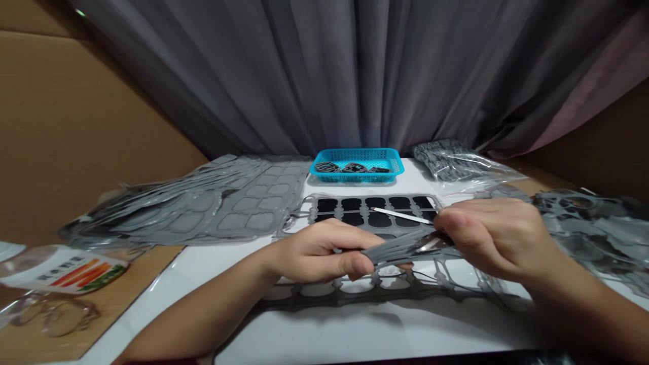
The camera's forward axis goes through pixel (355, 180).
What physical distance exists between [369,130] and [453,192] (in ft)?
1.181

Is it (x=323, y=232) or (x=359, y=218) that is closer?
(x=323, y=232)

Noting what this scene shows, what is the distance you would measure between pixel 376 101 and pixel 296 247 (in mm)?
505

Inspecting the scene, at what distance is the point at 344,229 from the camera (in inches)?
4.95

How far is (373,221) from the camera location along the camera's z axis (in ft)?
1.211

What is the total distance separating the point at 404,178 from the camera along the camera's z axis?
0.527 metres

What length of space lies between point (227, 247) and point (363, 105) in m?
0.565

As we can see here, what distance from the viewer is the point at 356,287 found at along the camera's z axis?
264mm

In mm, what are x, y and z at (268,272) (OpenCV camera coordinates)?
(-78, 110, 146)

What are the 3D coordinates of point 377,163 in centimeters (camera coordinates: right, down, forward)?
(8.6, -8.7, 61.2)

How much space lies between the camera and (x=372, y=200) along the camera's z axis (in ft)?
1.436

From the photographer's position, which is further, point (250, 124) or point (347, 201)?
point (250, 124)

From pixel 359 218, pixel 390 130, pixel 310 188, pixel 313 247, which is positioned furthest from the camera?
pixel 390 130

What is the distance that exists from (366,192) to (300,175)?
0.225 meters

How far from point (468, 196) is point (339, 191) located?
1.158 ft

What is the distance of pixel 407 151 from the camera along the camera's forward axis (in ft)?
2.158

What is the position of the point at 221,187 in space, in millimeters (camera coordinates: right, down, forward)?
(-376, 23, 459)

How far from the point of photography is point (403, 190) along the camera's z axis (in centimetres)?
47.2

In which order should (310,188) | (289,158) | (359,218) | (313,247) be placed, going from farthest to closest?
(289,158)
(310,188)
(359,218)
(313,247)

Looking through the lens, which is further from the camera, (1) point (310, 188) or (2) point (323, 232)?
(1) point (310, 188)

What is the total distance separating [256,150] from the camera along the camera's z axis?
23.95 inches

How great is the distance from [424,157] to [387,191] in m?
0.216

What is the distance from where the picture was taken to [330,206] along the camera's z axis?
0.422 m
